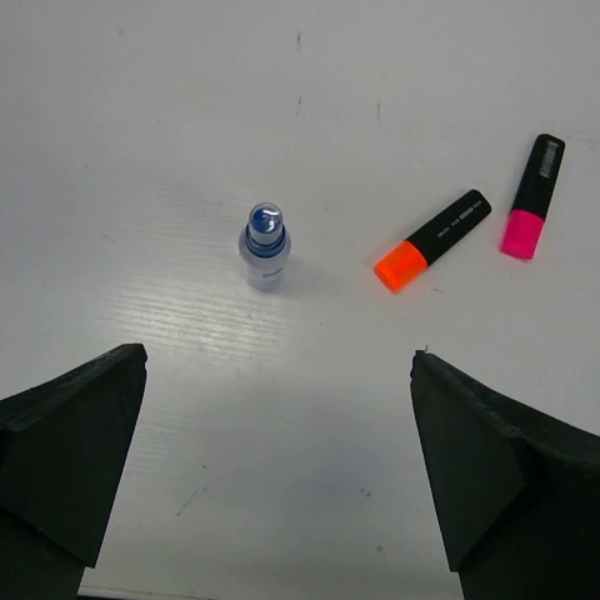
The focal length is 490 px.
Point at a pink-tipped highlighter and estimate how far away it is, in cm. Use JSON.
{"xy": [533, 200], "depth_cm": 38.0}
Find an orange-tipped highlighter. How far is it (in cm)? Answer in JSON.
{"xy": [435, 238], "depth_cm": 36.9}
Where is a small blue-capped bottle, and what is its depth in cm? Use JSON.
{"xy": [265, 236], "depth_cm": 24.9}
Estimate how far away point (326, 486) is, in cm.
35.3
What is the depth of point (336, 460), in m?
0.355
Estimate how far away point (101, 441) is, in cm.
11.8
